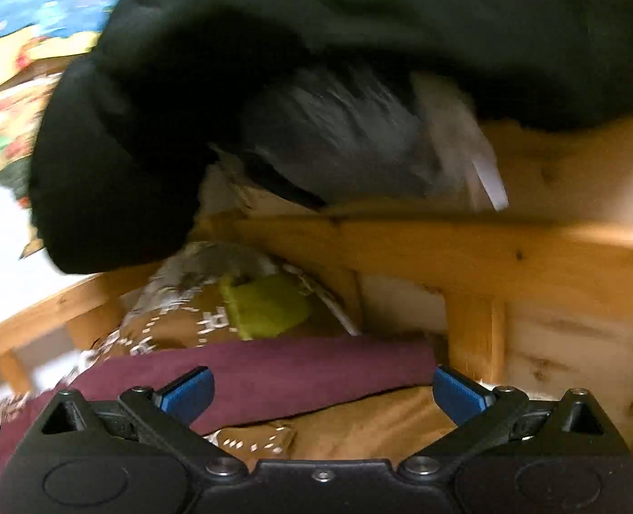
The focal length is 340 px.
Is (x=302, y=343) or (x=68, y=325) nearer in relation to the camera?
(x=302, y=343)

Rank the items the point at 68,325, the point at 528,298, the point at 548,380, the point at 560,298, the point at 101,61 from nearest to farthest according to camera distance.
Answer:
the point at 560,298 → the point at 528,298 → the point at 548,380 → the point at 101,61 → the point at 68,325

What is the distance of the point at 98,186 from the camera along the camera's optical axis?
0.28 metres

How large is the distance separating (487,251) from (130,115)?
0.32 m

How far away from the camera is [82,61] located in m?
0.26

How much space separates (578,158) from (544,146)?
0.087ft

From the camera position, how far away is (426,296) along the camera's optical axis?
290 mm

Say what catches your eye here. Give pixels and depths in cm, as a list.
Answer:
- sleeve (275, 369): 28.7 cm
- bedspread (175, 328): 34.4 cm

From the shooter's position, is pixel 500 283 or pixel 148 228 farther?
pixel 148 228

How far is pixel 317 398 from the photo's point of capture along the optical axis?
9.77 inches

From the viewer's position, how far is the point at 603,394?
182mm

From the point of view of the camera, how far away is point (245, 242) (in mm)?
551

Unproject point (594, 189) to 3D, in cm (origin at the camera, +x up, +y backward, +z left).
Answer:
(4.9, -16.2, -18.0)

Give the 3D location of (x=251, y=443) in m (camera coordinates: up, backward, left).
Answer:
(-0.141, -0.226, 0.051)

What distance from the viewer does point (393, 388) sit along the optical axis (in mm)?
240

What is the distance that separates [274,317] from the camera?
1.160 feet

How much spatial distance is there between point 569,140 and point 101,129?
15.01 inches

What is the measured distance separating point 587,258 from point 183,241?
39.4 cm
